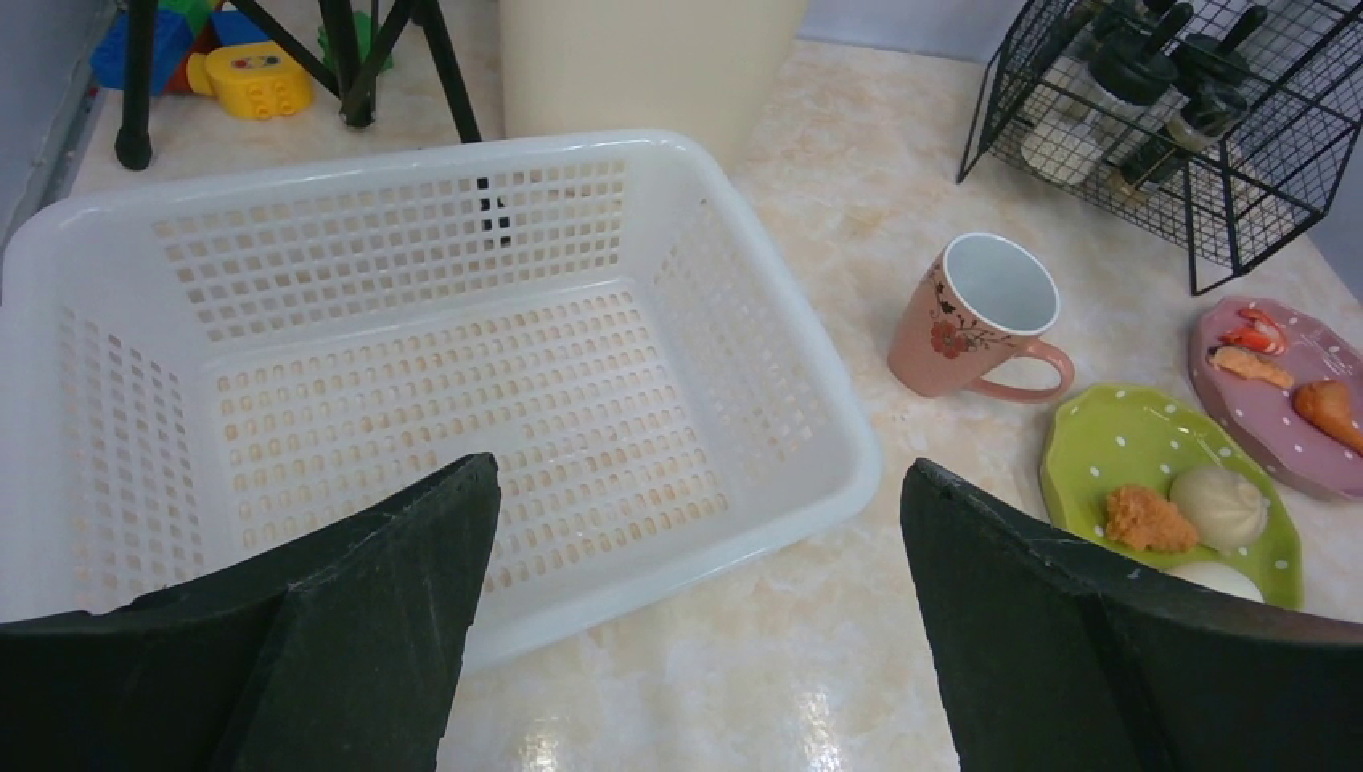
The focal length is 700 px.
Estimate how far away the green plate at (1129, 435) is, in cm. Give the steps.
Real size ≈ 19.1 cm
Edge pixels: (1050, 434), (1300, 541)
Apparent size = √((1300 - 1050)² + (541 - 434)²) = 272 px
Depth = focal length · real size / apparent size = 700 · 19.1 / 272 = 49.2 cm
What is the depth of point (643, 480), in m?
0.419
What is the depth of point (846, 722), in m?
0.378
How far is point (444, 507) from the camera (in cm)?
11.8
